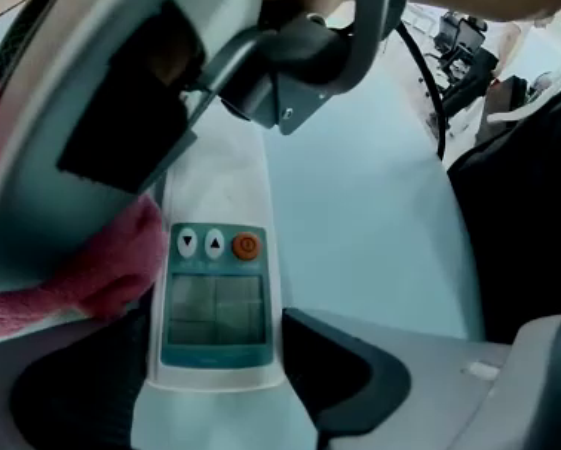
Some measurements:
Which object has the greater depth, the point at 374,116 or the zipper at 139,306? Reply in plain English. No zipper in view, so I can't say.
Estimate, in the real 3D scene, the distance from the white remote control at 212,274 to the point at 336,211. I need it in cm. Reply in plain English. 10.0 cm
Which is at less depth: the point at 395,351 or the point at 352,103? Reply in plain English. The point at 395,351, it seems.
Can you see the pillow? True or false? False.
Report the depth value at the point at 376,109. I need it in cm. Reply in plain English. Looks like 22.8 cm.
